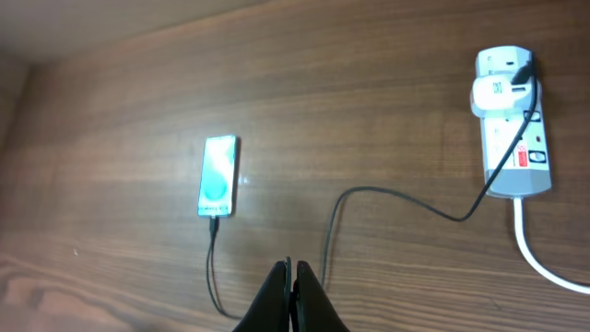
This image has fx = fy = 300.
Q: What's the distance from my viewpoint to the spot at column 155, row 241? (in m)
A: 0.553
Q: What's the distance from my viewpoint to the spot at column 348, row 288? (in m)
A: 0.416
Q: What's the distance from my viewpoint to the spot at column 100, row 220? (in m)
A: 0.616
Q: What's the distance from my viewpoint to the spot at column 375, row 179? (in m)
A: 0.444
